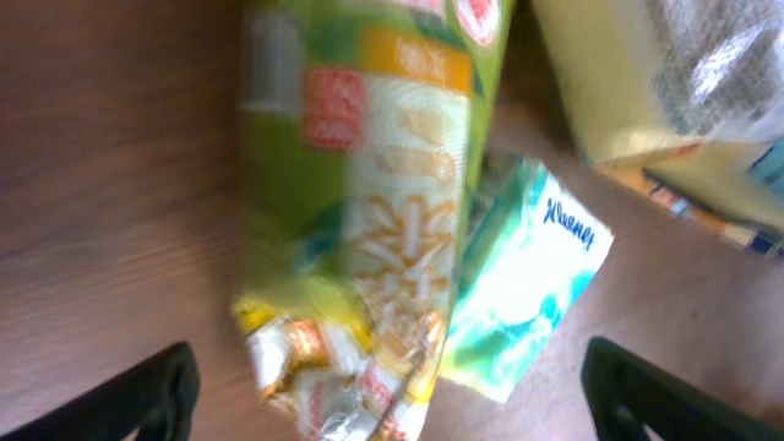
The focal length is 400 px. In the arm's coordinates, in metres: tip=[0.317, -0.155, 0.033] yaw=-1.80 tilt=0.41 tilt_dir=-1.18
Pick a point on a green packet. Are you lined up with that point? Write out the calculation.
Green packet: at (534, 255)
Going straight down, the gripper lands at: (389, 362)
Error right in the image ≈ 0.053 m
Error up in the image ≈ 0.015 m
Image right, in the arm's axes = (cos(yaw), sin(yaw)) = (cos(-1.80), sin(-1.80)) = (-0.227, -0.974)
Image up, in the arm's axes = (-sin(yaw), cos(yaw)) = (0.974, -0.227)
Move = error right × image right + error up × image up = 0.053 × (-0.227, -0.974) + 0.015 × (0.974, -0.227) = (0.003, -0.055) m
Goal = tip + move = (0.317, -0.155) + (0.003, -0.055) = (0.320, -0.210) m
Length of the move = √(0.003² + (-0.055)²) = 0.055 m
Lined up (within 0.02 m)? 0.055 ≥ 0.02, so no
